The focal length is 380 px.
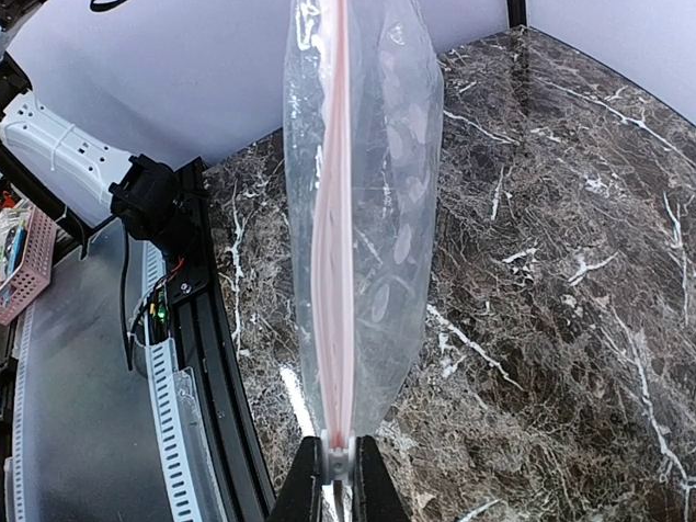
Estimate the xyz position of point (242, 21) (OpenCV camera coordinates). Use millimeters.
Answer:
(-165, -383, 500)

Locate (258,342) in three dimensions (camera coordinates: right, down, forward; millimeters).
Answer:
(-97, 89, 393)

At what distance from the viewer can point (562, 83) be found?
1.574 feet

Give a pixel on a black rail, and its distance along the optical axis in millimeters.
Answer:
(205, 327), 423 millimeters

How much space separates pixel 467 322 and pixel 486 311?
21 mm

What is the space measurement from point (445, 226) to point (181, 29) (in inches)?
19.43

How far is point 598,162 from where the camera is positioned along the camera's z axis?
38.5 cm

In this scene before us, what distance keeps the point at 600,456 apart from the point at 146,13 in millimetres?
769

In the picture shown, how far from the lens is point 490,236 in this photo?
0.380 meters

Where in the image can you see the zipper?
[338,217]

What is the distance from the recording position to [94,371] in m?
0.441

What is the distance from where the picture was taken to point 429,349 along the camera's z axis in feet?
1.105

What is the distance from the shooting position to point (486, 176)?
42.5cm

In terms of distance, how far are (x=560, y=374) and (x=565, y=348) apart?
0.082 ft

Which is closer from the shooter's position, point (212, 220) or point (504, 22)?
point (212, 220)

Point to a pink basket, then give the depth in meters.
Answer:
[24, 272], 0.542 meters

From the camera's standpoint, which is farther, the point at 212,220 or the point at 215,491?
the point at 212,220

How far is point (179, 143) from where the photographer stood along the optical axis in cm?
61.0

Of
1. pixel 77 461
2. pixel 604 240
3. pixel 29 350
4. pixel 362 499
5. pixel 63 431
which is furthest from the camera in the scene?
pixel 29 350

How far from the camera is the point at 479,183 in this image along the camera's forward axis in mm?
423
